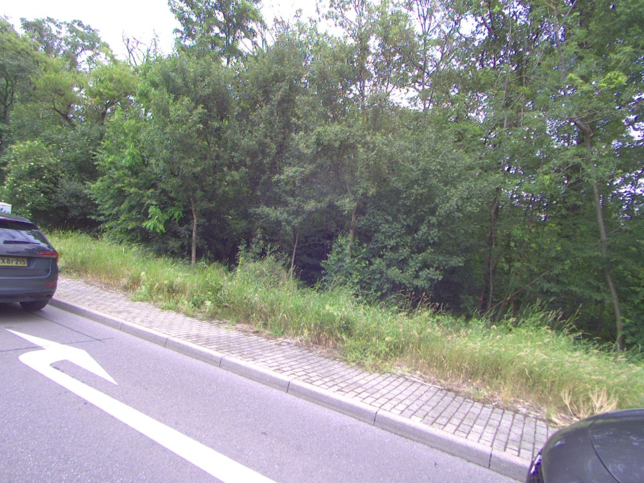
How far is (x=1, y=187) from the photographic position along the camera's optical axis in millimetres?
17193

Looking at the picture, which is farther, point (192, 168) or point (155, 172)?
point (155, 172)

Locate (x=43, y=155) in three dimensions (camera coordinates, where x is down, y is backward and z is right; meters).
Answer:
(-3.72, -17.77, -12.50)

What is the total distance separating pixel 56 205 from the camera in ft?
58.3

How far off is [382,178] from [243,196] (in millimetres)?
6321

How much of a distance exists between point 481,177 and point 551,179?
1.51m

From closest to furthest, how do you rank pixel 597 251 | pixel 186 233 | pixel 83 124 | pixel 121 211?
pixel 597 251
pixel 186 233
pixel 121 211
pixel 83 124

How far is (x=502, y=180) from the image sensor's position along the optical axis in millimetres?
10487

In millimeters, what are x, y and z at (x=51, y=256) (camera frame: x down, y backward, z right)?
(213, -5826, -4007)

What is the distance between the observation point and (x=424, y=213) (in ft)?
33.0

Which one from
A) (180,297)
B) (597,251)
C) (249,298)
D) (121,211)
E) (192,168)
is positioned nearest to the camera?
(249,298)

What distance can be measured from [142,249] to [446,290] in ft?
35.7

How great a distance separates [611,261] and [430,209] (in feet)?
15.4

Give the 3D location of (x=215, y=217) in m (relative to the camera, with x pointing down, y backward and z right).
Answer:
(-0.92, -15.66, -4.21)

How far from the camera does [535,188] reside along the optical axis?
9881mm

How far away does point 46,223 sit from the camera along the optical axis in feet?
60.7

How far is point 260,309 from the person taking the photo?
646 cm

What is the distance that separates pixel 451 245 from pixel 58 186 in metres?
18.3

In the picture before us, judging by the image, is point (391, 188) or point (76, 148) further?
point (76, 148)

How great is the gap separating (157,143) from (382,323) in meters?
10.1

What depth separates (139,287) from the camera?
813 centimetres

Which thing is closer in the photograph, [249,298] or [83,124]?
[249,298]

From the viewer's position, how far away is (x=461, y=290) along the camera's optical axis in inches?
611
